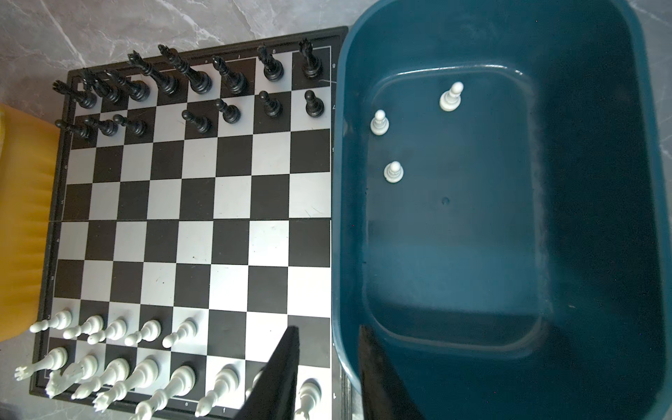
1. If you kept only the pixel columns with index above width / 2, would the part of the dark teal plastic tray located at (589, 218) still be visible?
yes
2. If I flick the flat black-and-silver chessboard located at (200, 203) sideways toward whichever left-or-right border of the image is farthest, does it go right or left?
right
3. One statement says the dark teal plastic tray located at (589, 218) is right of the image centre; another says it is left. Which should be accepted, the second or the first?
the first
